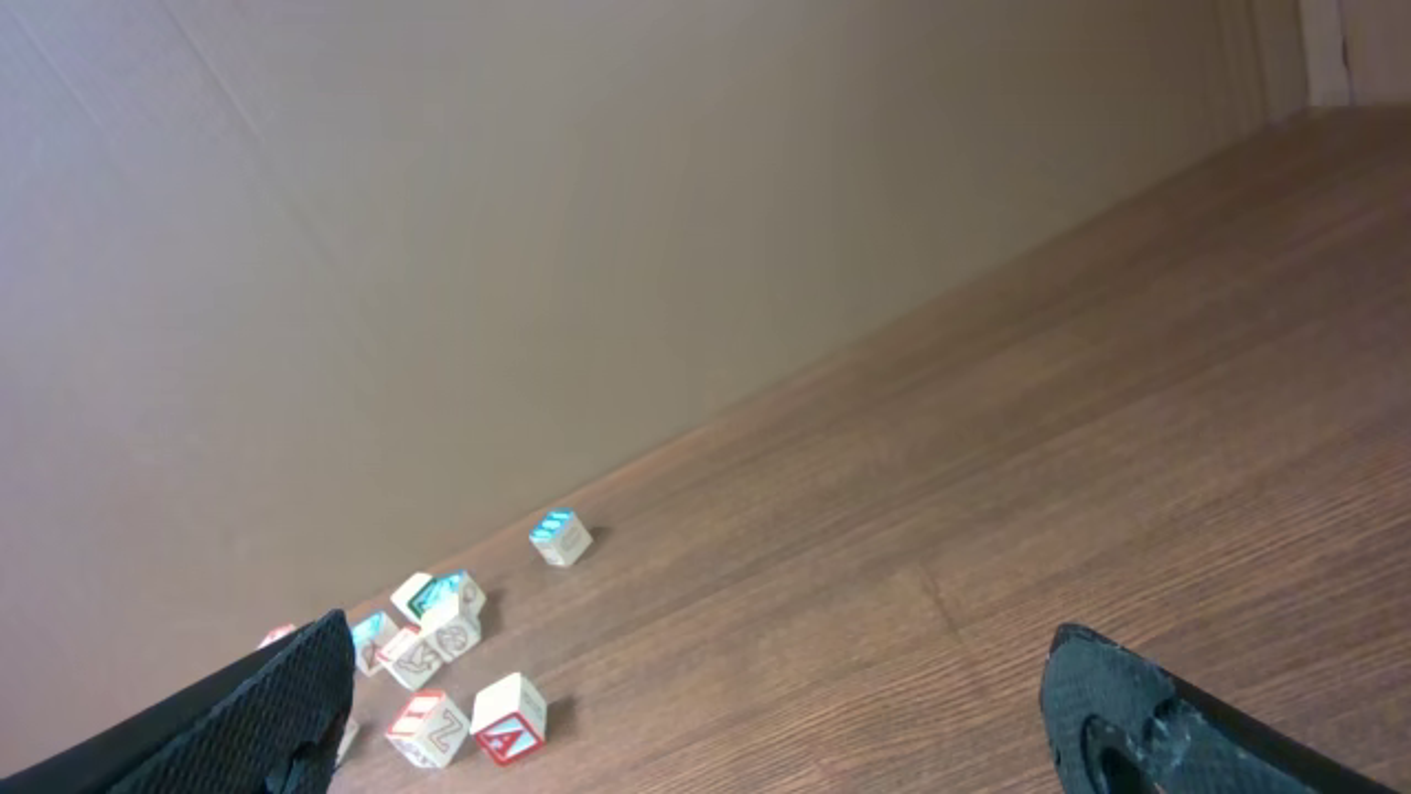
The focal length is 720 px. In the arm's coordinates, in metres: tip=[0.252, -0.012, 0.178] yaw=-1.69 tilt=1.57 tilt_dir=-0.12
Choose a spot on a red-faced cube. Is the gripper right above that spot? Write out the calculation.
Red-faced cube: pixel (512, 709)
Going straight down, the gripper lands: below the image
Offset right in the image ~ -0.197 m
Offset up in the image ~ 0.203 m
Image right, in the arm's axes = (cos(yaw), sin(yaw)) = (cos(-1.69), sin(-1.69)) = (-0.119, -0.993)
Image up, in the arm's axes = (-sin(yaw), cos(yaw)) = (0.993, -0.119)
Move = offset right * image right + offset up * image up = -0.197 * (-0.119, -0.993) + 0.203 * (0.993, -0.119) = (0.225, 0.171) m
Goal = tip + move = (0.252, -0.012) + (0.225, 0.171) = (0.477, 0.159) m
Distance to move = sqrt(0.225**2 + 0.171**2) = 0.283 m
Lined up (within 0.02 m)? 0.283 >= 0.02, so no
